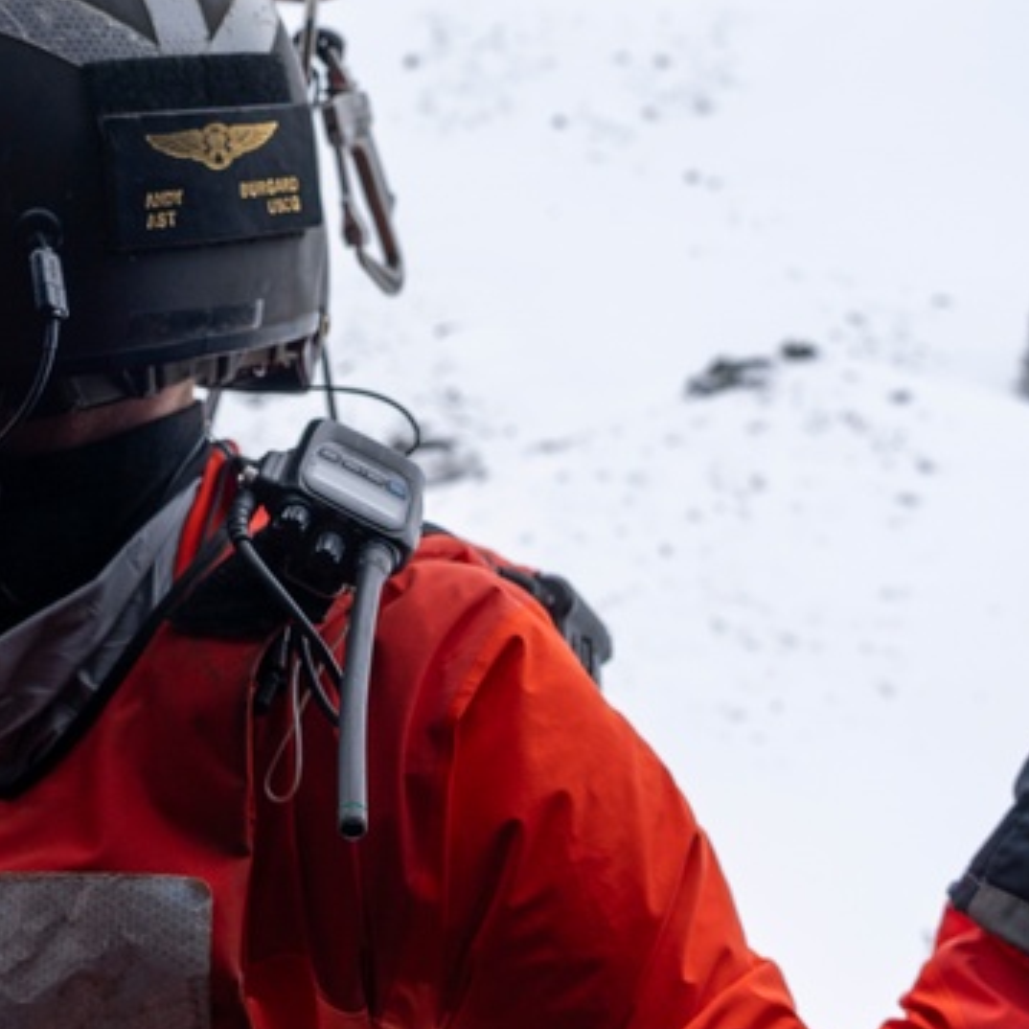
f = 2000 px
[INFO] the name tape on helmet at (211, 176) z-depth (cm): 85.1
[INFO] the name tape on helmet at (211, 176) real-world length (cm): 8.5
